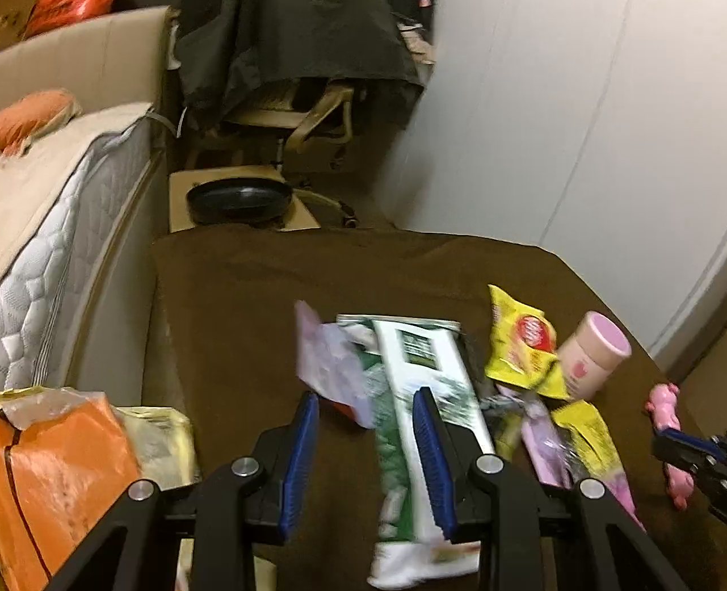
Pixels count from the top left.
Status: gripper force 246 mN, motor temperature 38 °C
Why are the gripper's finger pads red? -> They're blue, not red.
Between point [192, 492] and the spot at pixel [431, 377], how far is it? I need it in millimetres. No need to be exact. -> Somewhere around 151 mm.
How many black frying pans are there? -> One
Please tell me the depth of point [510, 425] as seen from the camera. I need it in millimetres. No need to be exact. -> Its depth is about 152 mm.
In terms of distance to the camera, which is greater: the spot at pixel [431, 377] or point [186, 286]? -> It's point [186, 286].
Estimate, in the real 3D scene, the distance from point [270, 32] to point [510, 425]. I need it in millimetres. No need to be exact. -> I'd say 883 mm.
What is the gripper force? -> 246 mN
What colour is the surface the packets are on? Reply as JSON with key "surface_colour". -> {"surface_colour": "brown"}
